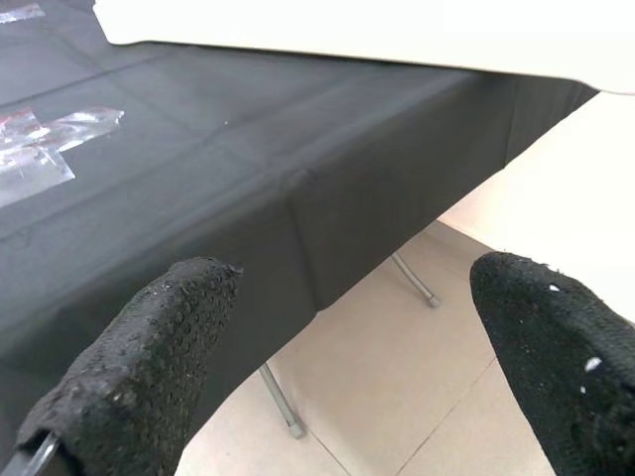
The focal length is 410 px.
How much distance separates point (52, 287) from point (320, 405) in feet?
2.372

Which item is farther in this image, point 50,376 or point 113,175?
point 113,175

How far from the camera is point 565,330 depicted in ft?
0.221

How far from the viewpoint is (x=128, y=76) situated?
0.389 m

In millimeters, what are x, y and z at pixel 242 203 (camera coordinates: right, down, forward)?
(-46, -20, 239)

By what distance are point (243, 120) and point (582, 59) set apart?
0.783 ft

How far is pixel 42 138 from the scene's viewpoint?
31.2cm

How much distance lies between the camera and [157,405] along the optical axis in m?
0.062

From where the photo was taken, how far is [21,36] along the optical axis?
0.516 meters

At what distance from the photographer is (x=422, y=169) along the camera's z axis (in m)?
0.328

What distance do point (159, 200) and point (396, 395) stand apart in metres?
0.728

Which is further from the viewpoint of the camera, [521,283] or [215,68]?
[215,68]

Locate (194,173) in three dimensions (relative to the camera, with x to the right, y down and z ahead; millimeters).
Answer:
(-80, -41, 259)

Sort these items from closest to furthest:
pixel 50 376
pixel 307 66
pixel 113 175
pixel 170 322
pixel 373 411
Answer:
1. pixel 170 322
2. pixel 50 376
3. pixel 113 175
4. pixel 307 66
5. pixel 373 411

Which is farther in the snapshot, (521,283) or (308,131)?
(308,131)

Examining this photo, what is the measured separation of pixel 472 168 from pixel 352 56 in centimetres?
15.2

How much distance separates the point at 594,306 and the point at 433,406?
0.835m

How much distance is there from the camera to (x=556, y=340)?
6.9 cm

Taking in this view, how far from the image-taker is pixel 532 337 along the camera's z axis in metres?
0.076

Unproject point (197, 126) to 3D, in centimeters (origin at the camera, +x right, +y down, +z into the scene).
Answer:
(-9.2, -8.3, 30.4)

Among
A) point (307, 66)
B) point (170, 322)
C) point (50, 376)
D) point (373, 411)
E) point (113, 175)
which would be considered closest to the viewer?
point (170, 322)

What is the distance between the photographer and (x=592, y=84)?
27.8 centimetres

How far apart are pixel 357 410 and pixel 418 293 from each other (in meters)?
0.307
